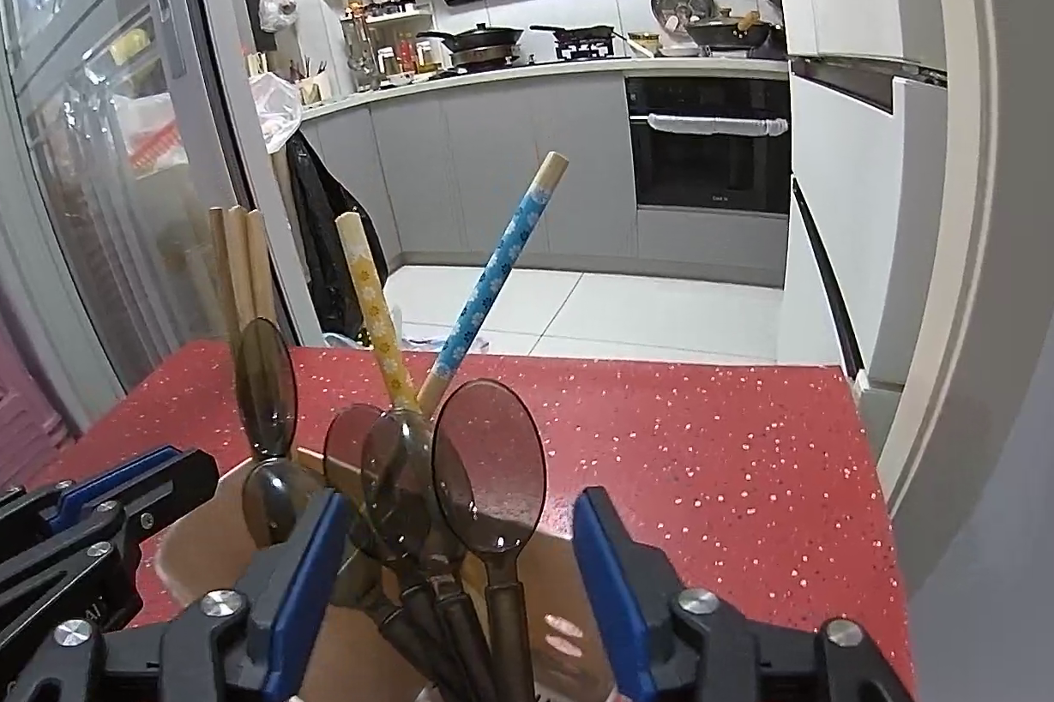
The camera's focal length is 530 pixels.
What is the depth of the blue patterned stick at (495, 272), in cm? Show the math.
Actual span ≈ 9.3 cm
Edges: (421, 410), (560, 154)
Span in pixels = √((560 − 421)² + (410 − 154)²) = 291 px
Depth = focal length × actual span ÷ span in pixels = 530 × 9.3 ÷ 291 = 16.9 cm
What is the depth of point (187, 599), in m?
0.149
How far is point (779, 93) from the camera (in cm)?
125.5
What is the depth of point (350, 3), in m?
1.955
